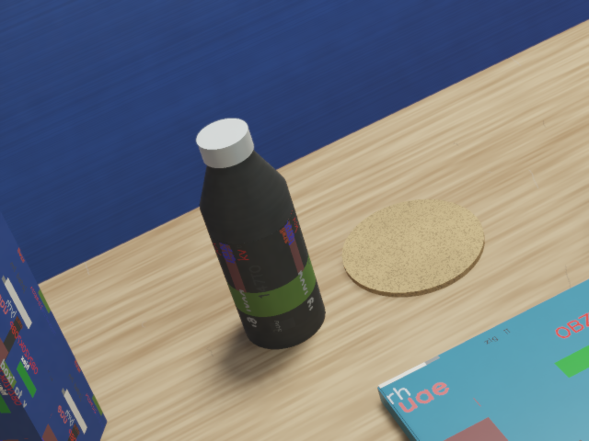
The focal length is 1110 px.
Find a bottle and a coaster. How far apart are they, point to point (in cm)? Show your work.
Bottle: at (258, 239), depth ≈ 63.9 cm
Coaster: at (413, 248), depth ≈ 73.0 cm
Difference in the image plane ≈ 9.9 cm
Depth difference = 73.0 - 63.9 = 9.1 cm
Total distance = √(difference in the image plane² + depth difference²) = √(9.9² + 9.1²) = 13.4 cm
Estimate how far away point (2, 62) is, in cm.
92.6
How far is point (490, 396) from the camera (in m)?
0.603
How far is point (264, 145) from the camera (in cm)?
107.6
